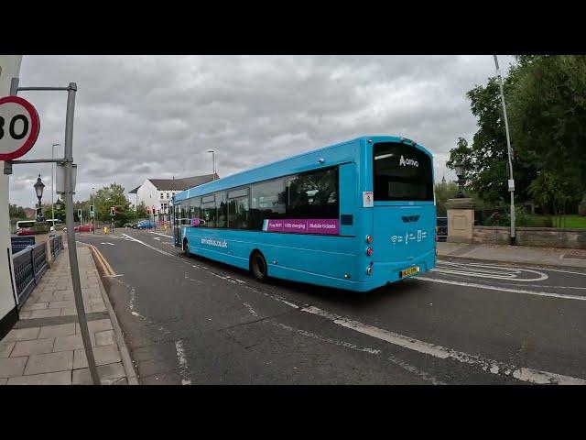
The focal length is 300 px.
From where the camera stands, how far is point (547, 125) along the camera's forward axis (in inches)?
435

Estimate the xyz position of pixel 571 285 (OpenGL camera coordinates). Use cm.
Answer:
(640, -150, -696)

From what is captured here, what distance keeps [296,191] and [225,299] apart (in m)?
2.81

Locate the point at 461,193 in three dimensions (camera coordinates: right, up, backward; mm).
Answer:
(8616, 1331, -15469)

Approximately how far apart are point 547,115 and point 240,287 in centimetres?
1182

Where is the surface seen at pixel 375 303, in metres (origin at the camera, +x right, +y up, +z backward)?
(1.59, -1.61, -5.82)

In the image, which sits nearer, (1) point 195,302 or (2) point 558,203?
(1) point 195,302

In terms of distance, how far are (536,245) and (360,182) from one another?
38.1 feet

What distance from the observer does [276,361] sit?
3.68 meters

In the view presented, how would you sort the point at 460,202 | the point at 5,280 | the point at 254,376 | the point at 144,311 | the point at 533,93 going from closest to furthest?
the point at 254,376
the point at 5,280
the point at 144,311
the point at 533,93
the point at 460,202

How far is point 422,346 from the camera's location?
13.0ft

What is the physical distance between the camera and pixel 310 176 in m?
6.21

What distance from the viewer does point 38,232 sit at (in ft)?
40.7

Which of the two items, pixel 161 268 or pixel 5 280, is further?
pixel 161 268

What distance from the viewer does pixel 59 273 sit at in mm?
10125

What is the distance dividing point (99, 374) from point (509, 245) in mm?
15118

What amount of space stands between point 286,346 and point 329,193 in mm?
2876

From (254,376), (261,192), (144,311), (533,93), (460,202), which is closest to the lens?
(254,376)

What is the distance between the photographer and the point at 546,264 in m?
9.63

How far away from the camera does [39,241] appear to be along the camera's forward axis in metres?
11.9

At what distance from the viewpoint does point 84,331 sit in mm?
2990

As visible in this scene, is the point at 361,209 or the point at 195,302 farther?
the point at 195,302

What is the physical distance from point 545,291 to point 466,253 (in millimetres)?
6089
